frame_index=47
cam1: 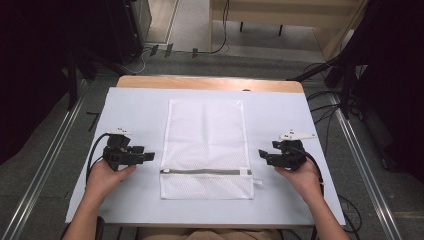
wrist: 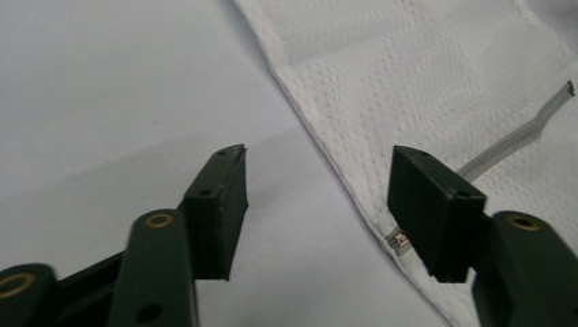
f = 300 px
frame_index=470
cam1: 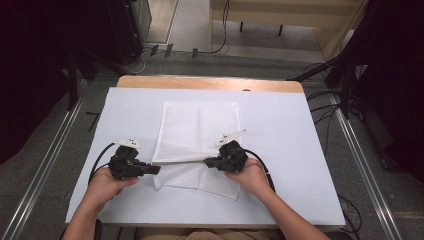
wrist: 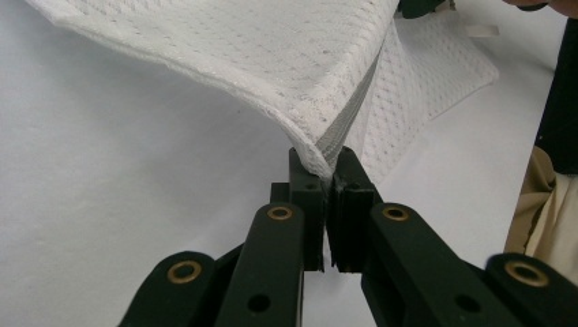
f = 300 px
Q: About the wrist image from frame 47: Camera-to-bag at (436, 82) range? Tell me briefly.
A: Around 20.6 cm.
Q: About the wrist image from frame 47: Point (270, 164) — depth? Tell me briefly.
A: Approximately 15.1 cm.
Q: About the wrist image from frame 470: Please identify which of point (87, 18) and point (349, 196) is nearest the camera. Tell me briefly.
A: Closer: point (349, 196)
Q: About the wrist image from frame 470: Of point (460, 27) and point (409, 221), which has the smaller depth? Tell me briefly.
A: It looks like point (409, 221) is nearer.
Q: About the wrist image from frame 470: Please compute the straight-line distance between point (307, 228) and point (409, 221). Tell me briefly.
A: Close to 2.6 cm.
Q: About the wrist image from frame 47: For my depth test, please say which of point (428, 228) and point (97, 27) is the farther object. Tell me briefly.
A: Point (97, 27) is more distant.
